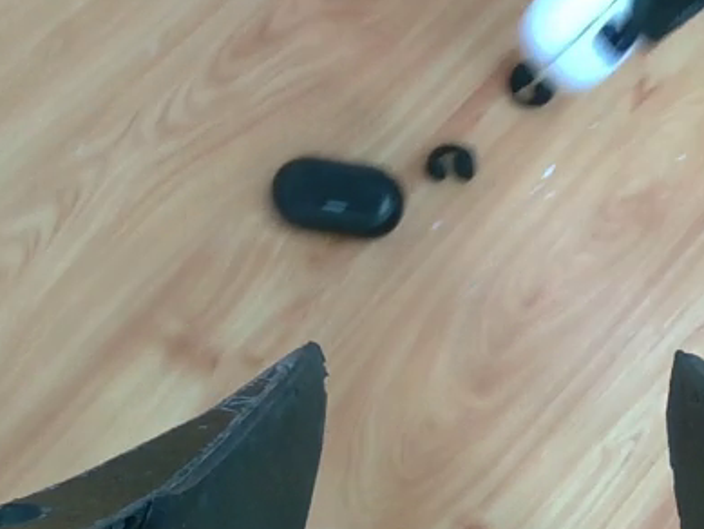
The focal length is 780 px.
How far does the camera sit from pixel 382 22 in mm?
439

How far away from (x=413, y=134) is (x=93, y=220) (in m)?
0.17

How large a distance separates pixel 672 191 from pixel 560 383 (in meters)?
0.13

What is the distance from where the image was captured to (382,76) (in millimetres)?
433

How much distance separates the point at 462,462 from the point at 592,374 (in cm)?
8.4

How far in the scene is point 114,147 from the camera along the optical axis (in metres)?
0.43

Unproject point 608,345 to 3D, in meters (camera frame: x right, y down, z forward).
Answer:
(0.139, 0.044, 0.407)

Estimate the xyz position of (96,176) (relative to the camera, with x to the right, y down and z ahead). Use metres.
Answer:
(-0.126, -0.044, 0.427)

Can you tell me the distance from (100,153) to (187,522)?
1.216 feet

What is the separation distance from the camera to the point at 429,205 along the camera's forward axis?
1.384 feet

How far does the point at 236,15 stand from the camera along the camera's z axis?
44.0cm

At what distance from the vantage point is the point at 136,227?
1.387ft

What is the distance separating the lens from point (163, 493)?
0.283ft

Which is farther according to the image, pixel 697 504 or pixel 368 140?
pixel 368 140

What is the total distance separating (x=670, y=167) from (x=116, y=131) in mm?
298

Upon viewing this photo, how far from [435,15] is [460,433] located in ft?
0.76

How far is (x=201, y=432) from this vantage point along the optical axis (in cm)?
10.7

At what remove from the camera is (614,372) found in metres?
0.41

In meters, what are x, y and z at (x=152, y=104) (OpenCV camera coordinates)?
(-0.100, -0.083, 0.433)

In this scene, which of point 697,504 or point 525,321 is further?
point 525,321
